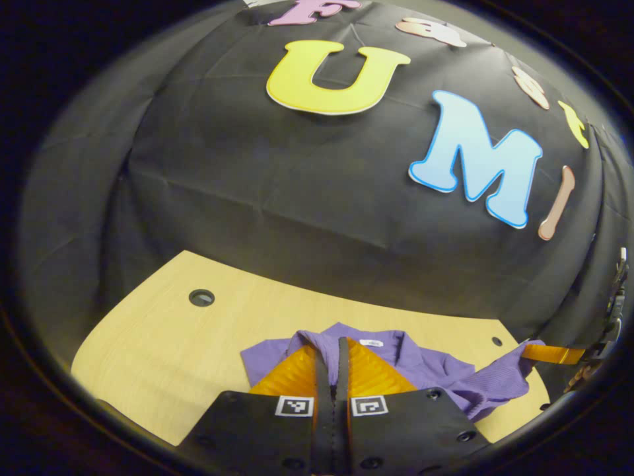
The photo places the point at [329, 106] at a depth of 0.396 metres.
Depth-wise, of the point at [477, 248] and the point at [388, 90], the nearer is the point at [388, 90].
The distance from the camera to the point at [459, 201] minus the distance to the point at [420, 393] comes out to 0.361 metres.
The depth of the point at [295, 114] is 0.406 metres.
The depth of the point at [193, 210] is 0.531 metres.
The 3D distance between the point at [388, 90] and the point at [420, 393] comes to 0.567 metres.
